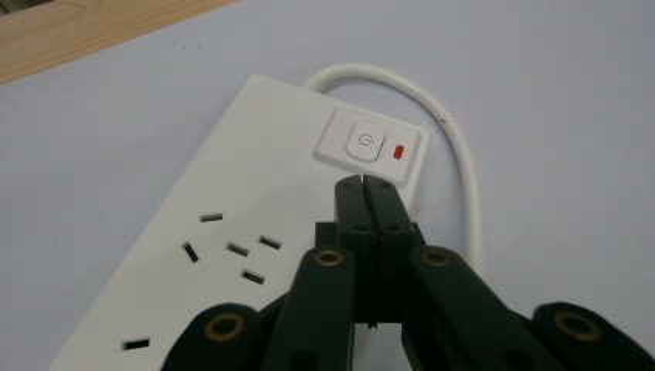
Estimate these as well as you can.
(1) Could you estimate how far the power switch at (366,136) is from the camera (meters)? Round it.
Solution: I'd say 0.14 meters.
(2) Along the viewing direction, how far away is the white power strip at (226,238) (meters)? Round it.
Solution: The camera is 0.12 meters from the white power strip at (226,238).
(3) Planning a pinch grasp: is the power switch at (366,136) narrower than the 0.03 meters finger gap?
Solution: Yes
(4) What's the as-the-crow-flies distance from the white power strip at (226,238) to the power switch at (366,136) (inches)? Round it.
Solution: 3 inches or so.
